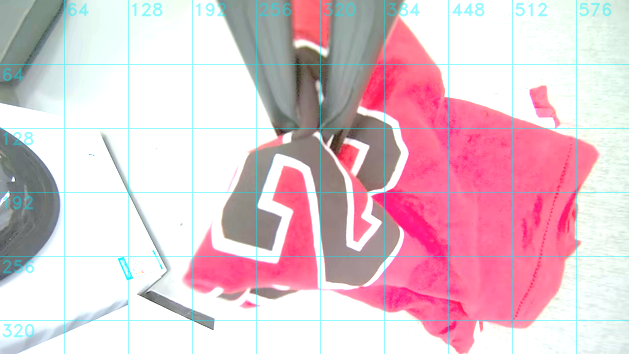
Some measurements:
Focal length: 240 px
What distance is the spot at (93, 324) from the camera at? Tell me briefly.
Maybe 55.3 cm.
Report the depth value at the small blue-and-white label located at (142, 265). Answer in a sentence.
It's roughly 64.5 cm from the lens.
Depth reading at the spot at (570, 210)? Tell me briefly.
Around 14.4 cm.
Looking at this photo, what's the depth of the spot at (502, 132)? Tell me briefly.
Close to 15.1 cm.
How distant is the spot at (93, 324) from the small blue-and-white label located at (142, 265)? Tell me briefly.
Roughly 16.3 cm.
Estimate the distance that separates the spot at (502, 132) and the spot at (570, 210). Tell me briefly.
Approximately 6.5 cm.
